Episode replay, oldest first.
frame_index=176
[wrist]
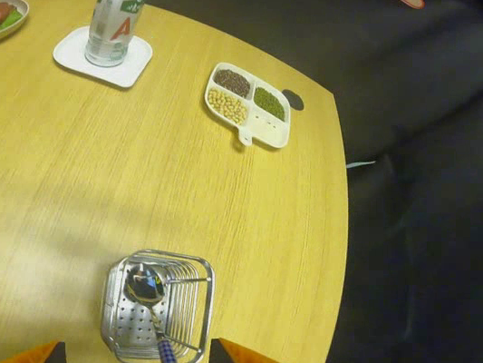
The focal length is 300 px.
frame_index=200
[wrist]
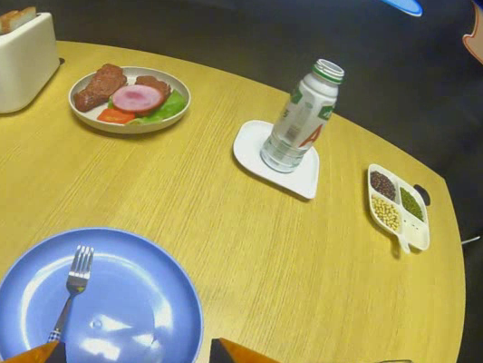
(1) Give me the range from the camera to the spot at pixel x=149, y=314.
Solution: The spot at pixel x=149, y=314 has a depth from the camera of 24.3cm.
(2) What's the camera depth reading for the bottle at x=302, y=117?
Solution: From the lens, the bottle at x=302, y=117 is about 37.4cm away.
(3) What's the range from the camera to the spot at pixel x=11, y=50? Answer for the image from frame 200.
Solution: The depth of the spot at pixel x=11, y=50 is 30.9cm.
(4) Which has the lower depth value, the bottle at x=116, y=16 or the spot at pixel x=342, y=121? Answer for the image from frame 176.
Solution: The bottle at x=116, y=16 and the spot at pixel x=342, y=121 differ in depth, and the closer of them is the bottle at x=116, y=16.
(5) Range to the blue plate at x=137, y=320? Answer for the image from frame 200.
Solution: The blue plate at x=137, y=320 lies at roughly 23.5cm from the camera.
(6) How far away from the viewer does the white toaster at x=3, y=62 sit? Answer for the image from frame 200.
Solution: The estimated depth of the white toaster at x=3, y=62 from the camera is 31.1cm.
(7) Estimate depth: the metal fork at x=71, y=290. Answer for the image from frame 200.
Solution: The metal fork at x=71, y=290 has a depth from the camera of 23.0cm.
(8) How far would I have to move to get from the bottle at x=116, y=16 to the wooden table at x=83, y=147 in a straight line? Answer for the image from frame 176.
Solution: The vector from the bottle at x=116, y=16 to the wooden table at x=83, y=147 has a length of 19.7cm.
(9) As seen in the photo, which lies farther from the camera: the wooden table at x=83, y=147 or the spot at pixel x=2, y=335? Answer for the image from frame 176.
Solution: For the wooden table at x=83, y=147 versus the spot at pixel x=2, y=335, the deeper object is the wooden table at x=83, y=147.
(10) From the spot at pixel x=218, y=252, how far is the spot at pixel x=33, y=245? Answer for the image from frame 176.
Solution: A straight line from the spot at pixel x=218, y=252 to the spot at pixel x=33, y=245 would be 20.3cm long.
